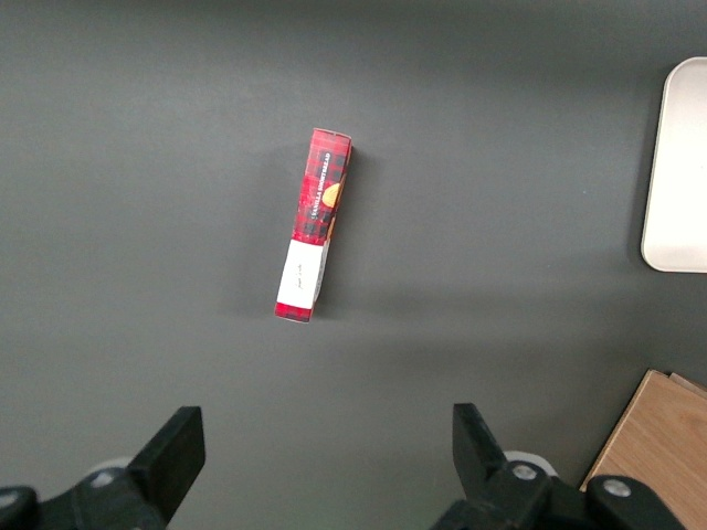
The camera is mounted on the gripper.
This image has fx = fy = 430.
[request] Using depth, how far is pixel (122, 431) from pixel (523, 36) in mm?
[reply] ~732 millimetres
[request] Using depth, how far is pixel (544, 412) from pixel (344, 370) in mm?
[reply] ~288 millimetres
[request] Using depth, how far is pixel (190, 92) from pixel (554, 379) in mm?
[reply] ~599 millimetres
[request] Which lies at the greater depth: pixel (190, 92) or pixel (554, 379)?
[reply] Probably pixel (554, 379).
